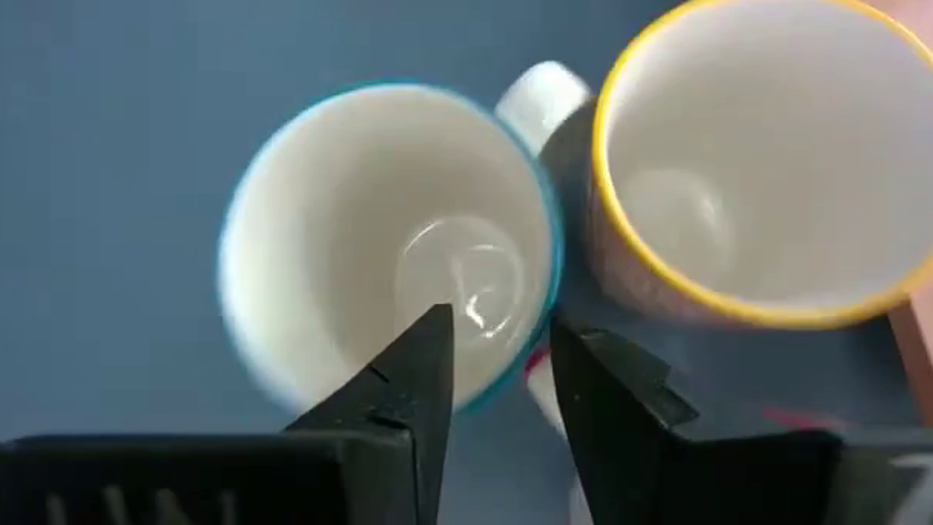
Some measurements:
fingers to the teal mug at x=392, y=249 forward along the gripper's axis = 6 cm
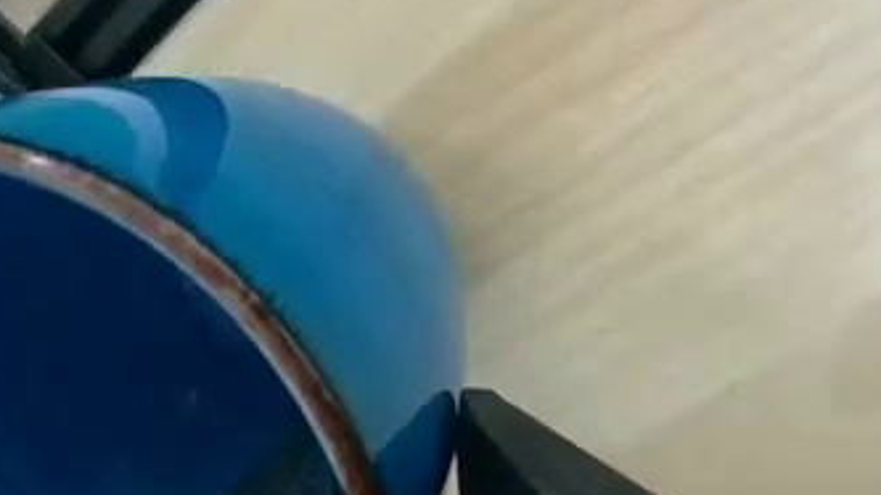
fingers to the cup at x=112, y=427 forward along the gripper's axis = 3 cm
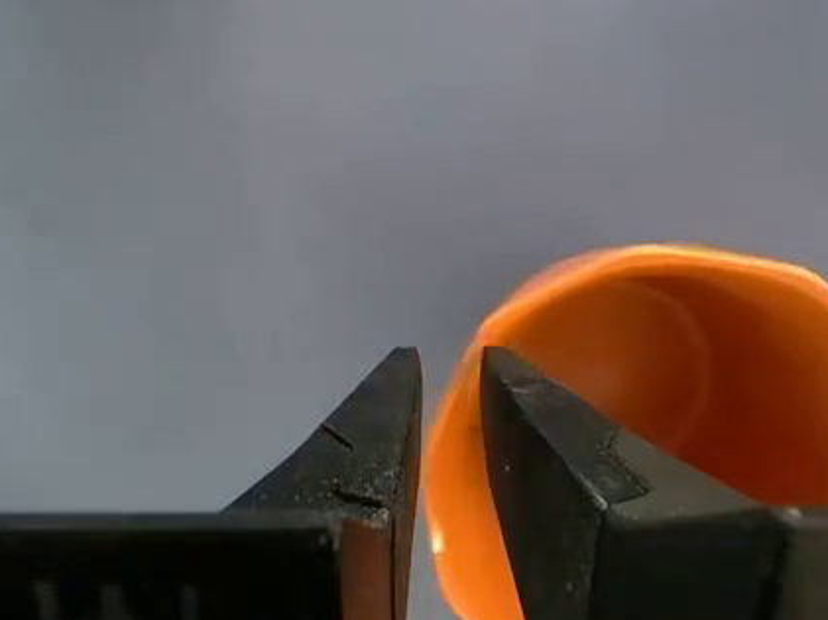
fingers to the orange mug at x=701, y=412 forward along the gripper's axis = 5 cm
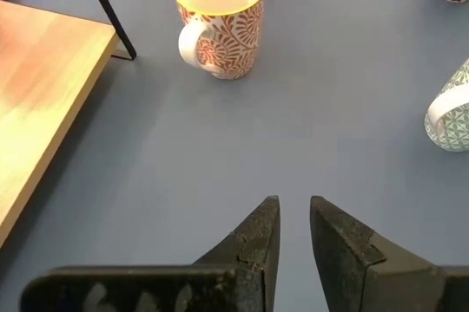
fingers to the mugs at x=231, y=42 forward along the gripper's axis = 20 cm
